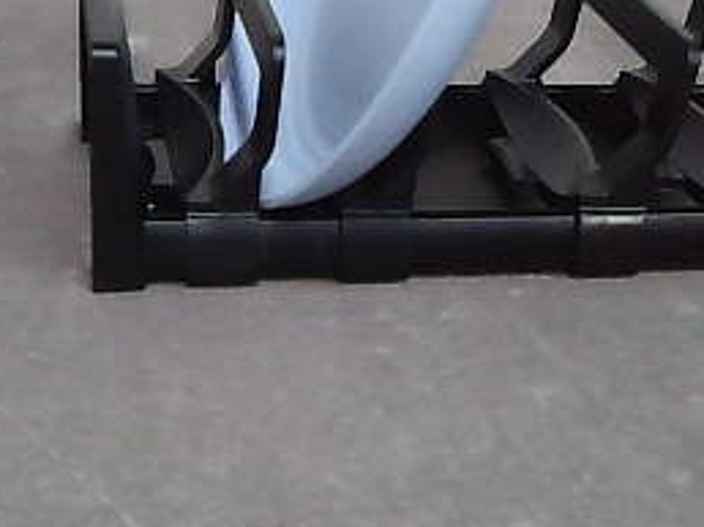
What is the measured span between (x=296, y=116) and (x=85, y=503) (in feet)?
0.53

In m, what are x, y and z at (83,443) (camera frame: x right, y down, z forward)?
(-0.069, 0.046, 0.314)

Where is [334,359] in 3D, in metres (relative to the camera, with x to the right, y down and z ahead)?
(-0.005, 0.028, 0.359)

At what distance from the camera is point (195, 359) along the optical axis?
35.1 cm

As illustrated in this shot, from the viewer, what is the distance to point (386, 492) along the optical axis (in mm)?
312

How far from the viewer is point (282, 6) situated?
45.5cm

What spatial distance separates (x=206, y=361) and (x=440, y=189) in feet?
0.43

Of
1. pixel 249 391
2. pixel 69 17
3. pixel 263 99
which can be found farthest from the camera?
pixel 69 17

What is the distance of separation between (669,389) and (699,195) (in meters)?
0.10

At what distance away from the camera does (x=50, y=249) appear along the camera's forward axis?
39.1 centimetres

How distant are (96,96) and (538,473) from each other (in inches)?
6.26

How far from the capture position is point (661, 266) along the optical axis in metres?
0.42

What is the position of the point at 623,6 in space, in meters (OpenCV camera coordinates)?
(0.092, -0.087, 0.435)

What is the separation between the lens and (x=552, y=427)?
343 mm

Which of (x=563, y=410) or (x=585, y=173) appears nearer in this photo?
(x=563, y=410)

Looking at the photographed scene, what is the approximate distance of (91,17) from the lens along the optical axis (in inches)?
14.04

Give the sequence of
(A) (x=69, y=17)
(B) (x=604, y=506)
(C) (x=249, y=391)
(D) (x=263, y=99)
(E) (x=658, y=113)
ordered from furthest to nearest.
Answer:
1. (A) (x=69, y=17)
2. (E) (x=658, y=113)
3. (D) (x=263, y=99)
4. (C) (x=249, y=391)
5. (B) (x=604, y=506)

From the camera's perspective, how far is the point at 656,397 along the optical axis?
1.186 ft

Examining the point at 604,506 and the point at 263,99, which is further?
the point at 263,99

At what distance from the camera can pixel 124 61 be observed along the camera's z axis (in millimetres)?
341

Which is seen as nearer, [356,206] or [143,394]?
[143,394]

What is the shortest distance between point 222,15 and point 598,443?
0.21 meters

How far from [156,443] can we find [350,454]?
0.05 metres
